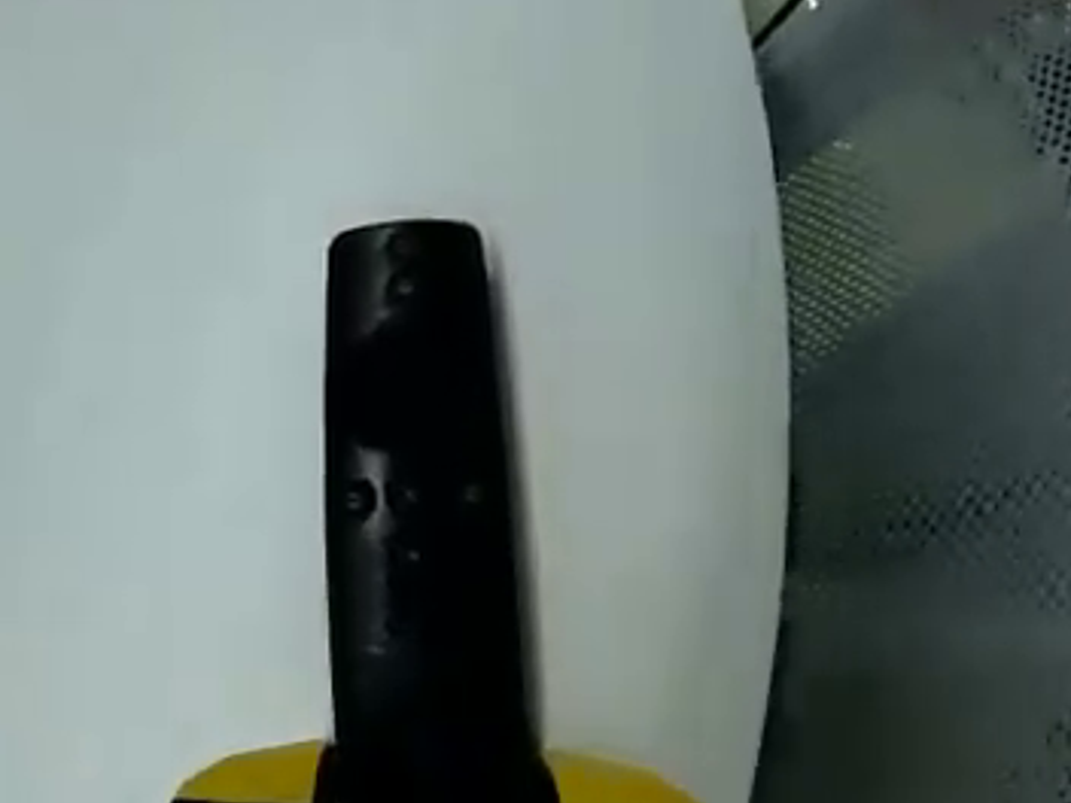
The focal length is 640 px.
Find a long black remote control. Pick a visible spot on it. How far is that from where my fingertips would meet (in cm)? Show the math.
Where the fingertips would meet: pixel (434, 676), depth ≈ 12.4 cm
Long black remote control: pixel (445, 786), depth ≈ 10.1 cm
Ahead = object depth - fingertip depth = 10.1 - 12.4 = -2.3 cm
Right of the fingertips ≈ 0.2 cm
Down from the fingertips ≈ 1.2 cm
Straight-line distance = √(ahead² + right² + down²) = √((-2.3)² + 0.2² + 1.2²) = 2.6 cm
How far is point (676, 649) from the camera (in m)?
0.130
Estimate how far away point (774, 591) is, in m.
0.132
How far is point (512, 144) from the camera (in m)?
0.175
